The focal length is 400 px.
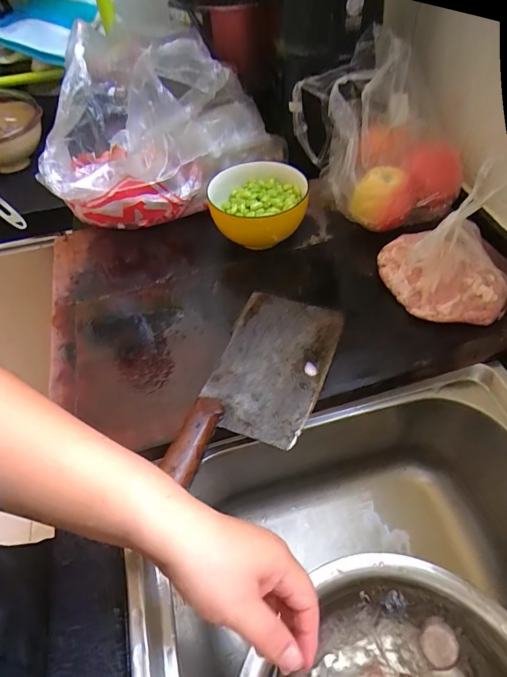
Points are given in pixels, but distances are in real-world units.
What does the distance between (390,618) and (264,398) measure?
264 mm

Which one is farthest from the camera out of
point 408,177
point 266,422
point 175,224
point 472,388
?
point 175,224

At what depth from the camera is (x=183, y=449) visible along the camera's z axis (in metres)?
0.344

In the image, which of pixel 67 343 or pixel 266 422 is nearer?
pixel 266 422

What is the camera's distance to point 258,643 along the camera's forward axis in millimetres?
230

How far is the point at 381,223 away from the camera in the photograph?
538 mm

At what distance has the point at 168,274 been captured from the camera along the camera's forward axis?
21.32 inches

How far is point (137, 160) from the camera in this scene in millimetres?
514

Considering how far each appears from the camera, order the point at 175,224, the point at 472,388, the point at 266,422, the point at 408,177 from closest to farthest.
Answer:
the point at 266,422
the point at 472,388
the point at 408,177
the point at 175,224

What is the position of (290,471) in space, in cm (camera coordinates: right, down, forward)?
(5.0, 17.6, 52.6)

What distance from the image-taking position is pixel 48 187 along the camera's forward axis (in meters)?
0.482

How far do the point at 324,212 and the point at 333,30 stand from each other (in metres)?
0.234

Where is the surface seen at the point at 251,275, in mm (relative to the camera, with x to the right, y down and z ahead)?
(-3, -91, 572)

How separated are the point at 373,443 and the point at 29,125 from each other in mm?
832

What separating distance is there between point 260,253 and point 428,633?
48.0 cm

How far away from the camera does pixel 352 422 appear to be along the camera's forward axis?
51.6 centimetres

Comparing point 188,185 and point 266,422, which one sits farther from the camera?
point 188,185

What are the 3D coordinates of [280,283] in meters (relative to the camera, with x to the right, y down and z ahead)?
(0.040, -0.081, 0.583)

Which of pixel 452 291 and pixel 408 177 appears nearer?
pixel 452 291

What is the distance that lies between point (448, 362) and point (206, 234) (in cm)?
37.0

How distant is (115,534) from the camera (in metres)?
0.243

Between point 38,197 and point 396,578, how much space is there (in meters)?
0.943

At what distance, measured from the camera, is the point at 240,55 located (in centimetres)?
90.8
